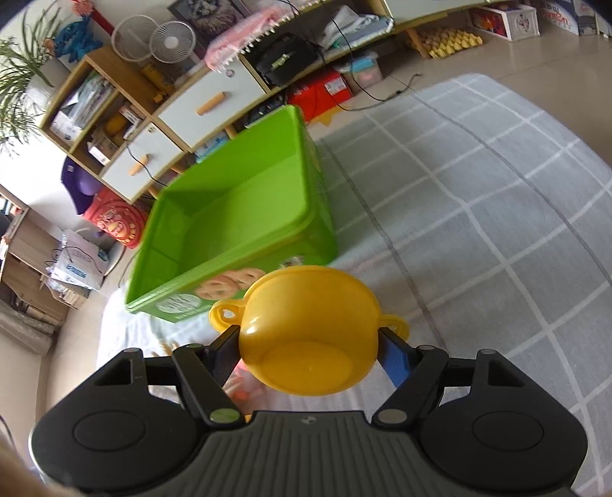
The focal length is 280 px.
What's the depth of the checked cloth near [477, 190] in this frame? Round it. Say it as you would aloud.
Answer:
Twenty centimetres
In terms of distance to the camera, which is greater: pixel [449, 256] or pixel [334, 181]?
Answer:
Pixel [334, 181]
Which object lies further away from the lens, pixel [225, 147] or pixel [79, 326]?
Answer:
Pixel [79, 326]
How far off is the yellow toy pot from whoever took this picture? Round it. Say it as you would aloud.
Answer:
Eleven centimetres
